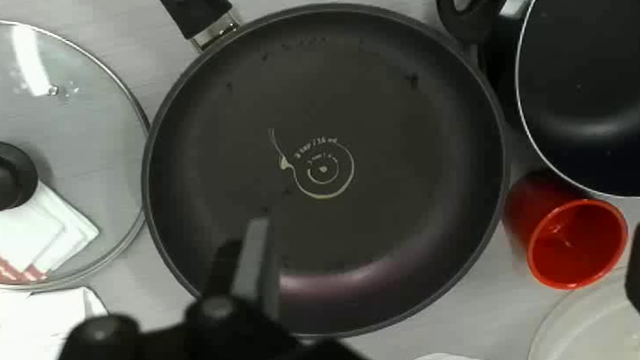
- measured depth of the black frying pan at (326, 119): 0.567 m
- measured depth of the red mug at (575, 241): 0.611 m
- measured depth of the point at (302, 121): 0.566 m
- measured depth of the point at (296, 288): 0.627 m
- measured depth of the point at (547, 339): 0.682 m
- measured depth of the point at (639, 85): 0.589 m
- depth of the point at (401, 218): 0.615 m
- range to the point at (128, 347): 0.104 m
